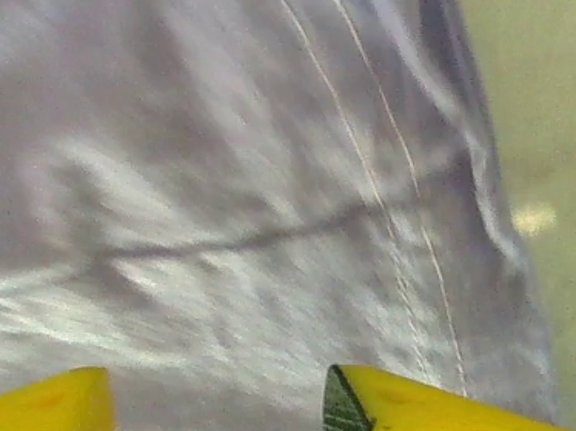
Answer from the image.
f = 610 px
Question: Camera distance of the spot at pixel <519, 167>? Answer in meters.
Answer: 0.112 m.

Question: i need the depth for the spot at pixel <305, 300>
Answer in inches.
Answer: 4.9 in.

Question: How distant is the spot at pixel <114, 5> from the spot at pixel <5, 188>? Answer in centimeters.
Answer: 4.5 cm.

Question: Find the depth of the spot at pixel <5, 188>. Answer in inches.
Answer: 4.6 in.

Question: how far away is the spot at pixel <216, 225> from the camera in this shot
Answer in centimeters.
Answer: 11.9 cm.

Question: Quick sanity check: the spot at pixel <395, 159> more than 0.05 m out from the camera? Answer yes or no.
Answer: Yes.

